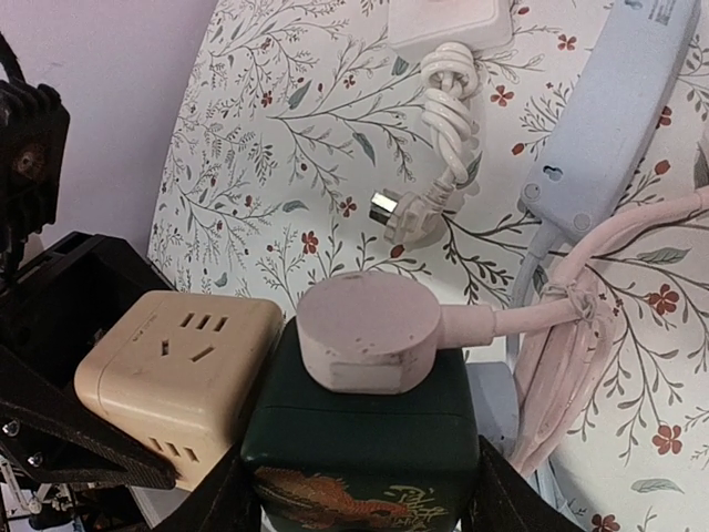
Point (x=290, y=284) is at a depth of 0.310 m.
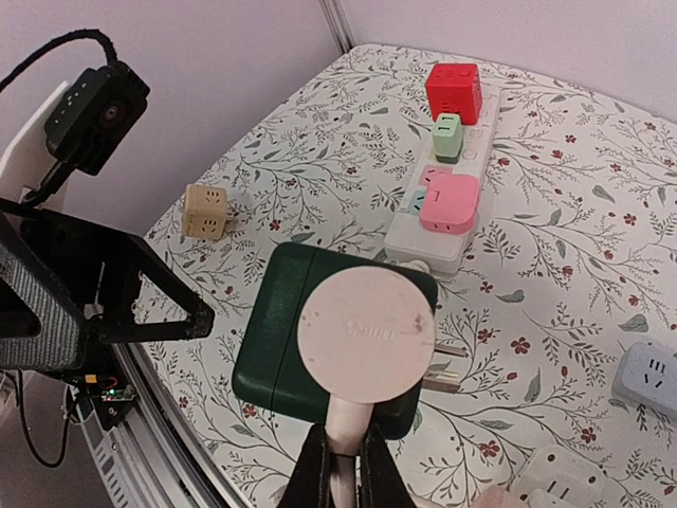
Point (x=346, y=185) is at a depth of 0.469 m.
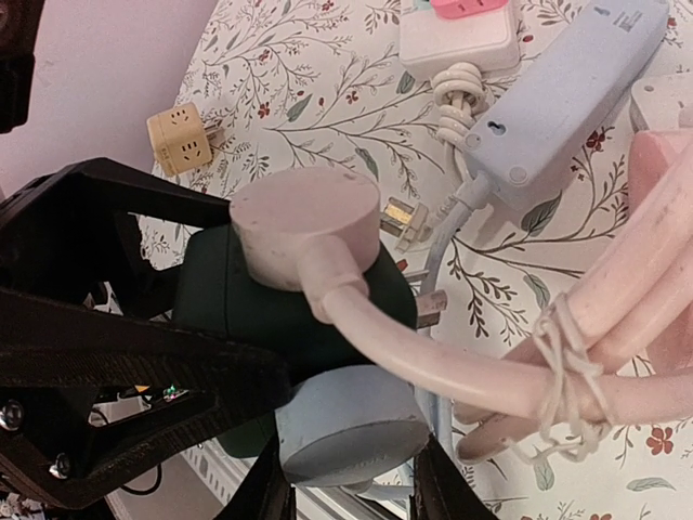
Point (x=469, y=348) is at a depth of 0.212 m.
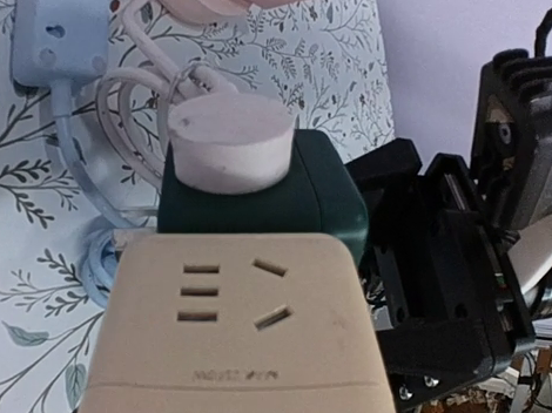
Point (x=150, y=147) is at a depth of 0.240 m.
